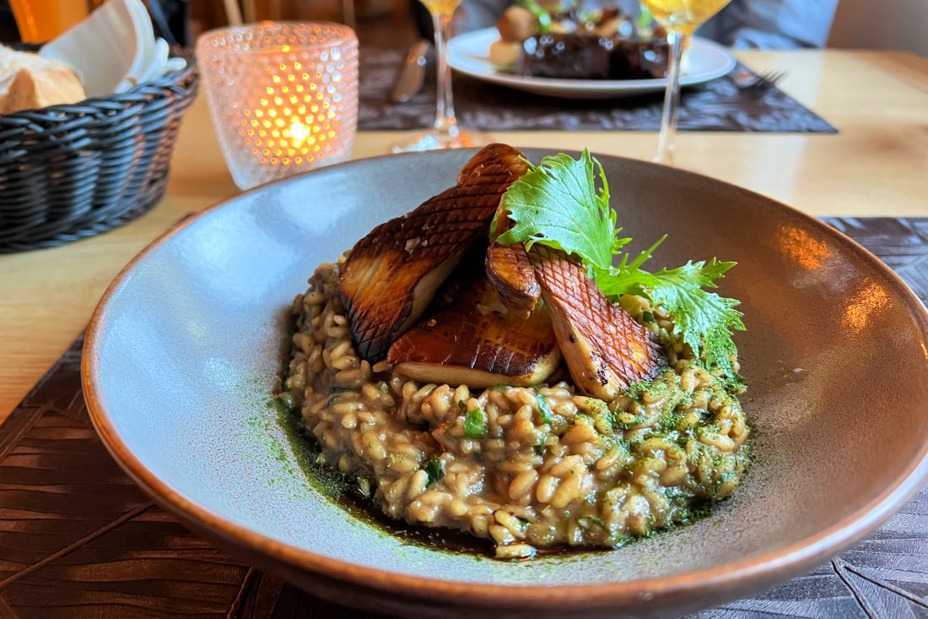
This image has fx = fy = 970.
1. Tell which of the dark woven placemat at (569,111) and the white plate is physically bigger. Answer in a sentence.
That's the dark woven placemat.
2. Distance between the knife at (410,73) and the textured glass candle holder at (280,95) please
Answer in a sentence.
It's about 9.8 in.
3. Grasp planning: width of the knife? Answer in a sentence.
It measures about 0.9 in.
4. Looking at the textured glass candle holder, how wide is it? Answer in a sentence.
That'd be about 3.6 in.
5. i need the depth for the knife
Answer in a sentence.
That's 32.0 in.
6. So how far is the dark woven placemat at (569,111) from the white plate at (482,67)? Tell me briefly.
approx 4.1 in
